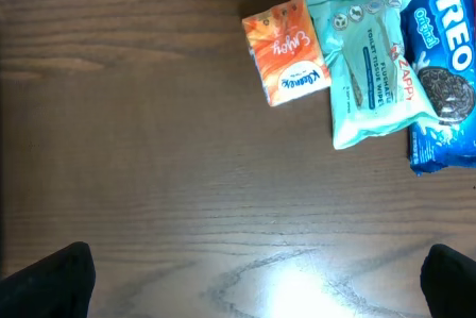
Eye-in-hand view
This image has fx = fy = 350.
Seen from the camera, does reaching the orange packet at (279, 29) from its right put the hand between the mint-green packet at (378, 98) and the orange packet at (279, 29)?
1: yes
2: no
1: yes

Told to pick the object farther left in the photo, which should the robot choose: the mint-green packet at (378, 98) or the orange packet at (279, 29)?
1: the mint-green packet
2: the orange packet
2: the orange packet

